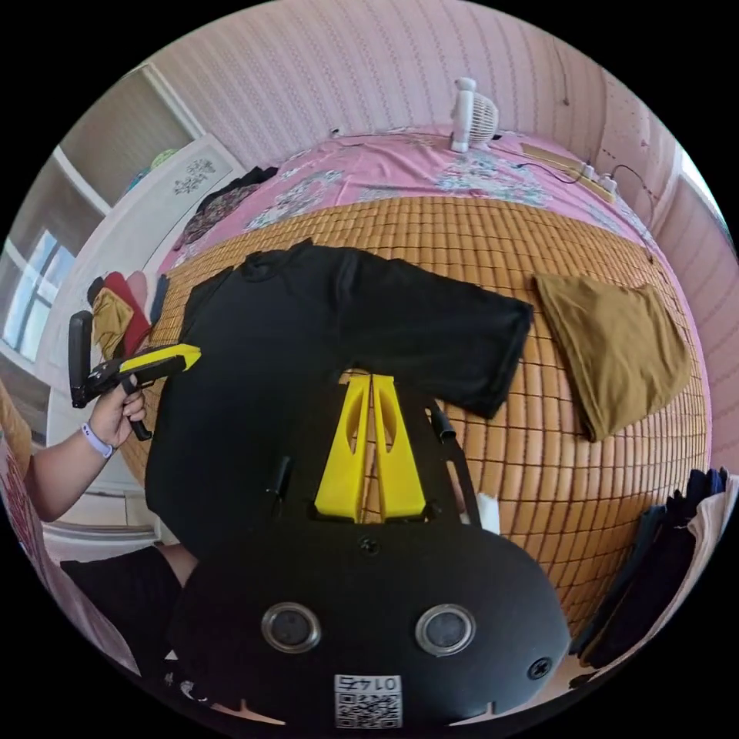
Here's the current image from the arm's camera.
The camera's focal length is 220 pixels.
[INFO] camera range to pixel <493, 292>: 28.9 centimetres
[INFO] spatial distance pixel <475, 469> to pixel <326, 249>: 46.3 centimetres
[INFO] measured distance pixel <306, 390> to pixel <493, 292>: 32.3 centimetres
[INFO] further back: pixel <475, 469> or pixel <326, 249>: pixel <326, 249>
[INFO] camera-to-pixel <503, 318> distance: 27.1 centimetres
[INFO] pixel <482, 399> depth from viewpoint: 24.6 centimetres
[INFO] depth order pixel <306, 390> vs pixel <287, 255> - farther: pixel <287, 255>
